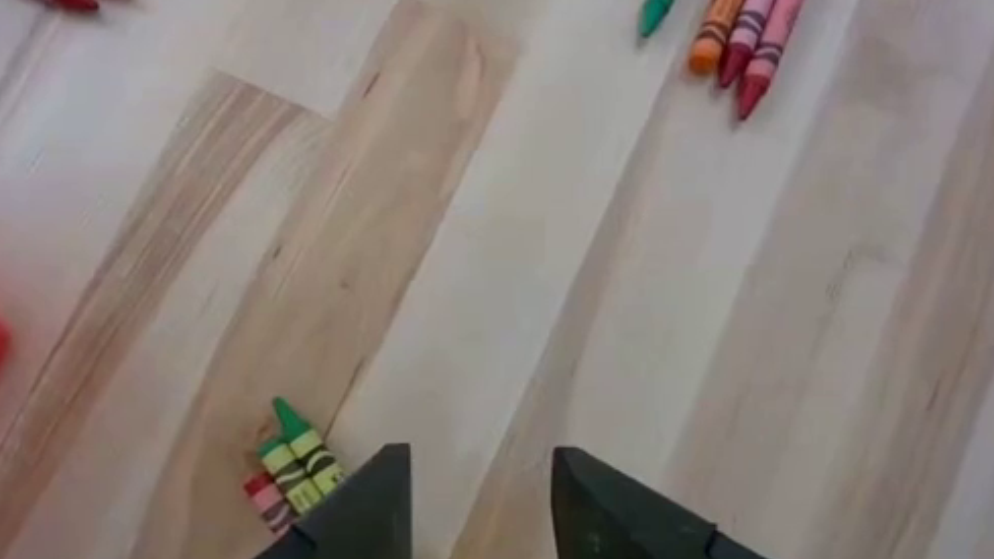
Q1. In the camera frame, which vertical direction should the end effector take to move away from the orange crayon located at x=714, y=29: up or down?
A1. down

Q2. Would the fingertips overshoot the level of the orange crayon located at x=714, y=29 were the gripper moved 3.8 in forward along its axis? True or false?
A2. false

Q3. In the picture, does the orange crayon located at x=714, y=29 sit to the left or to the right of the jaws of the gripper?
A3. right

